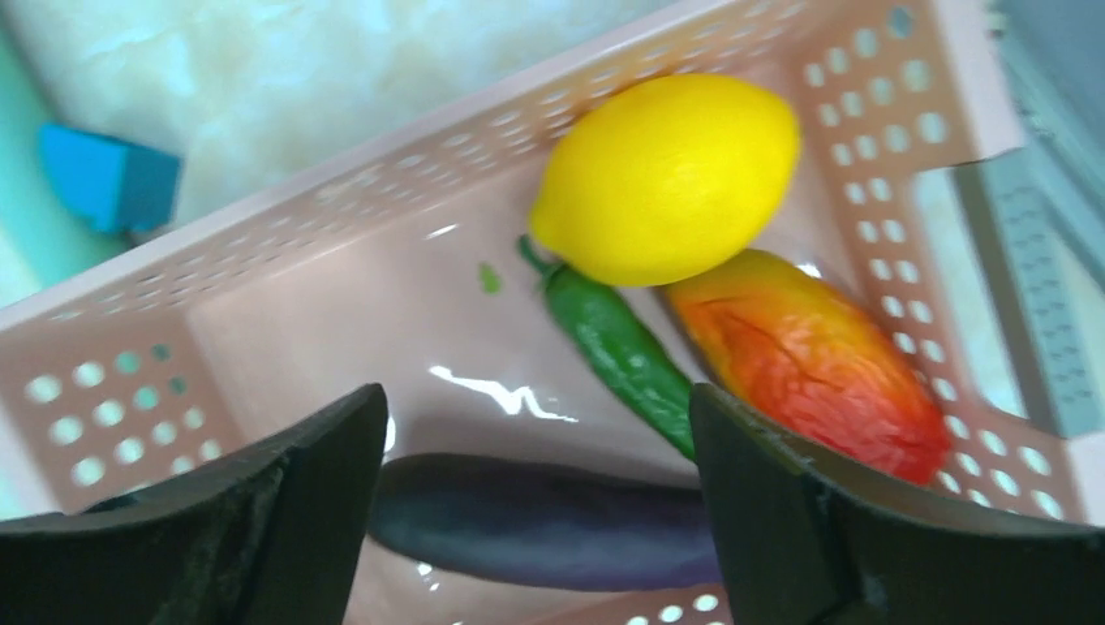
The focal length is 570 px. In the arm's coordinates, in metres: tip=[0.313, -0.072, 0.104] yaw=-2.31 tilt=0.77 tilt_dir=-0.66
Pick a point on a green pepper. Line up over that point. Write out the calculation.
Green pepper: pixel (619, 352)
Spot straight below the gripper: (556, 343)
Gap right in the image ~ 0.025 m
Gap up in the image ~ 0.002 m
Image right, in the arm's axes = (cos(yaw), sin(yaw)) = (cos(-2.31), sin(-2.31)) = (-0.674, -0.739)
Image up, in the arm's axes = (-sin(yaw), cos(yaw)) = (0.739, -0.674)
Move = gap right * image right + gap up * image up = 0.025 * (-0.674, -0.739) + 0.002 * (0.739, -0.674) = (-0.015, -0.020) m
Target = tip + move = (0.313, -0.072) + (-0.015, -0.020) = (0.298, -0.092) m
Length of the move = sqrt((-0.015)**2 + (-0.020)**2) = 0.025 m
Already lined up (within 0.02 m)? 0.025 >= 0.02, so no
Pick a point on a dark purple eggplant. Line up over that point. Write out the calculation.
Dark purple eggplant: pixel (547, 521)
Spot straight below the gripper: (556, 343)
Gap right in the image ~ -0.001 m
Gap up in the image ~ -0.059 m
Image right, in the arm's axes = (cos(yaw), sin(yaw)) = (cos(-2.31), sin(-2.31)) = (-0.674, -0.739)
Image up, in the arm's axes = (-sin(yaw), cos(yaw)) = (0.739, -0.674)
Move = gap right * image right + gap up * image up = -0.001 * (-0.674, -0.739) + (-0.059) * (0.739, -0.674) = (-0.043, 0.041) m
Target = tip + move = (0.313, -0.072) + (-0.043, 0.041) = (0.270, -0.031) m
Length of the move = sqrt((-0.043)**2 + 0.041**2) = 0.059 m
Already lined up (within 0.02 m)? 0.059 >= 0.02, so no
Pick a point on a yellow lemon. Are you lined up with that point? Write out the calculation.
Yellow lemon: pixel (665, 176)
Spot straight below the gripper: (556, 343)
Gap right in the image ~ 0.035 m
Gap up in the image ~ 0.060 m
Image right, in the arm's axes = (cos(yaw), sin(yaw)) = (cos(-2.31), sin(-2.31)) = (-0.674, -0.739)
Image up, in the arm's axes = (-sin(yaw), cos(yaw)) = (0.739, -0.674)
Move = gap right * image right + gap up * image up = 0.035 * (-0.674, -0.739) + 0.060 * (0.739, -0.674) = (0.021, -0.066) m
Target = tip + move = (0.313, -0.072) + (0.021, -0.066) = (0.334, -0.138) m
Length of the move = sqrt(0.021**2 + (-0.066)**2) = 0.069 m
Lined up (within 0.02 m)? 0.069 >= 0.02, so no
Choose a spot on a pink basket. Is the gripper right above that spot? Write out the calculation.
Pink basket: pixel (117, 391)
Spot straight below the gripper: (556, 343)
Gap right in the image ~ -0.154 m
Gap up in the image ~ -0.012 m
Image right, in the arm's axes = (cos(yaw), sin(yaw)) = (cos(-2.31), sin(-2.31)) = (-0.674, -0.739)
Image up, in the arm's axes = (-sin(yaw), cos(yaw)) = (0.739, -0.674)
Move = gap right * image right + gap up * image up = -0.154 * (-0.674, -0.739) + (-0.012) * (0.739, -0.674) = (0.095, 0.122) m
Target = tip + move = (0.313, -0.072) + (0.095, 0.122) = (0.408, 0.050) m
Length of the move = sqrt(0.095**2 + 0.122**2) = 0.155 m
Lined up (within 0.02 m)? 0.155 >= 0.02, so no
